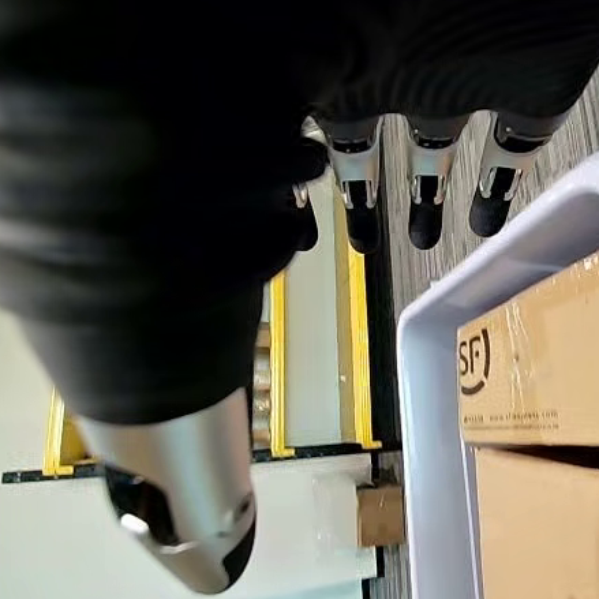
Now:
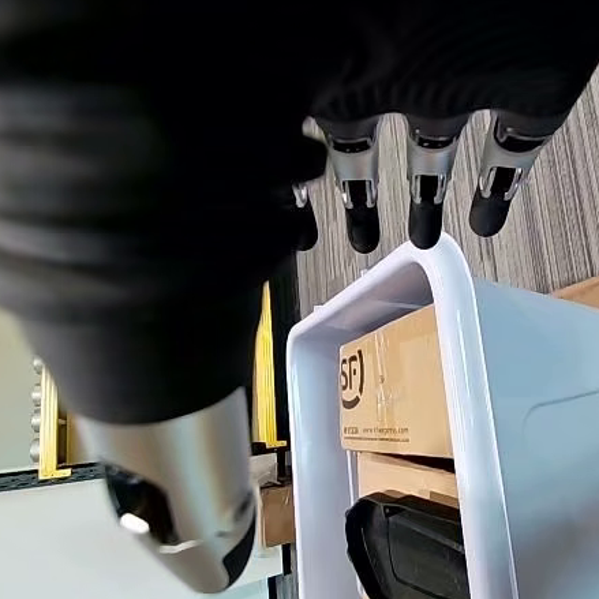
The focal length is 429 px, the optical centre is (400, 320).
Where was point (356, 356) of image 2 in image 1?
[480, 336]
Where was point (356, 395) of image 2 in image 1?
[480, 379]
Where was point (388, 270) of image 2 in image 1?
[542, 213]
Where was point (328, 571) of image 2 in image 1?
[443, 578]
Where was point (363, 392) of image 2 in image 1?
[490, 375]
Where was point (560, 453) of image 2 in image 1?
out of view
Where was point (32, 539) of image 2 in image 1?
hidden
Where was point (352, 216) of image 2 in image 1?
on the gripper
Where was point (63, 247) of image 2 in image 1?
on the gripper
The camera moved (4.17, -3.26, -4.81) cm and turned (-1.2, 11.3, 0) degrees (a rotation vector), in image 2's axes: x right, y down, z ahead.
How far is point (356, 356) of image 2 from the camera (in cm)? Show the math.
Match in image 1: (480, 336)
Lens distortion: small
Without the rotation = (480, 336) rotated by (1.2, -11.3, 0) degrees = (394, 327)
Disparity in x = 394 − 356 = 38 px
Pixels from centre = 394 − 400 = -6 px
Depth = (focal length × move right − pixels from centre × move ahead) ÷ disparity = (429 × 4.17 − (-6) × (-4.81)) ÷ 38 = (1788.93 − 28.86) ÷ 38 = 1760.07 ÷ 38 = 46.3 cm
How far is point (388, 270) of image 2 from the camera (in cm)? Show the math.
Match in image 1: (542, 213)
Lens distortion: small
Without the rotation = (542, 213) rotated by (1.2, -11.3, 0) degrees = (453, 208)
Disparity in x = 453 − 388 = 65 px
Pixels from centre = 453 − 400 = 53 px
Depth = (focal length × move right − pixels from centre × move ahead) ÷ disparity = (429 × 4.17 − 53 × (-4.81)) ÷ 65 = (1788.93 − (-254.93)) ÷ 65 = 2043.86 ÷ 65 = 31.4 cm
